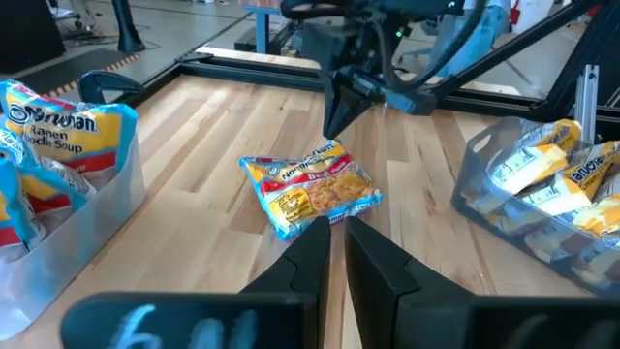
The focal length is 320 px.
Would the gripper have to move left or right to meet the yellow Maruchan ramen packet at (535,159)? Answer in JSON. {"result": "right"}
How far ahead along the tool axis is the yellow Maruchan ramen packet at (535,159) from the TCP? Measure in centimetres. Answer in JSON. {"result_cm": 18.4}
